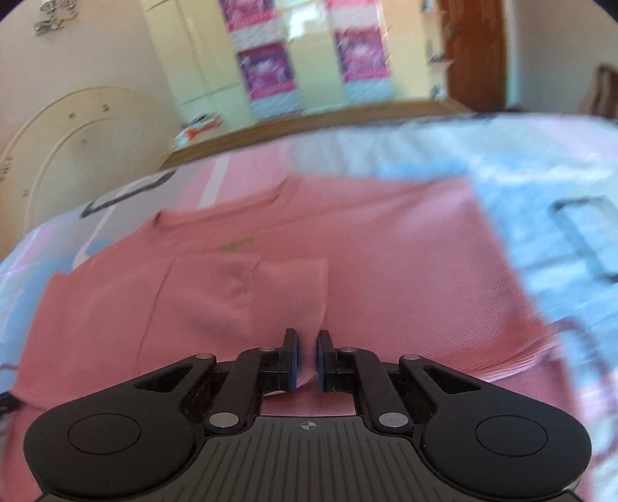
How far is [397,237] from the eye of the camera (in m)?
0.231

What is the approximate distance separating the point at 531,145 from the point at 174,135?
91.53 inches

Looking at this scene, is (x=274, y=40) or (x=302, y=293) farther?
(x=274, y=40)

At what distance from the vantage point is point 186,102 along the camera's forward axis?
200.1 cm

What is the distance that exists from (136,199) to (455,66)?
3.032 meters

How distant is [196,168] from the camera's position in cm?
45.5

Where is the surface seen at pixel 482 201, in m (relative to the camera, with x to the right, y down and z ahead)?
(0.170, -0.066, 0.241)

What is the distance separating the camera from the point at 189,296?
0.236 metres

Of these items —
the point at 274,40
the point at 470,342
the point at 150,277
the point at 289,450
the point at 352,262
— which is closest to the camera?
the point at 289,450

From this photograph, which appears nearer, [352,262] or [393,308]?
[393,308]

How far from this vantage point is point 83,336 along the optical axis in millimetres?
230

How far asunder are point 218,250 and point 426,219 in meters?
0.196

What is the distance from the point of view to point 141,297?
24.9 cm

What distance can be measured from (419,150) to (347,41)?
82.82 inches

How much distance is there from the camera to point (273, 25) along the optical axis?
1597 mm

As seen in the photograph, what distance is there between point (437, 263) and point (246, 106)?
7.830 feet

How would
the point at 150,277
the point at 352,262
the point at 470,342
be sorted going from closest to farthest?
the point at 470,342 < the point at 352,262 < the point at 150,277

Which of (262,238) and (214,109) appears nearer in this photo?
(262,238)

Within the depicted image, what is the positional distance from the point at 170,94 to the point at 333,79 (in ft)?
4.416

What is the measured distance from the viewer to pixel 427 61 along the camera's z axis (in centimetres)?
178.4

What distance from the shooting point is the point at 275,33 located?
165.3 cm

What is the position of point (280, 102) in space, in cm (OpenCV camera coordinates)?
(-23.2, -135.3, 207.1)

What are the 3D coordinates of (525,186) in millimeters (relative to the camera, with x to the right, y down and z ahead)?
(239, -90, 244)
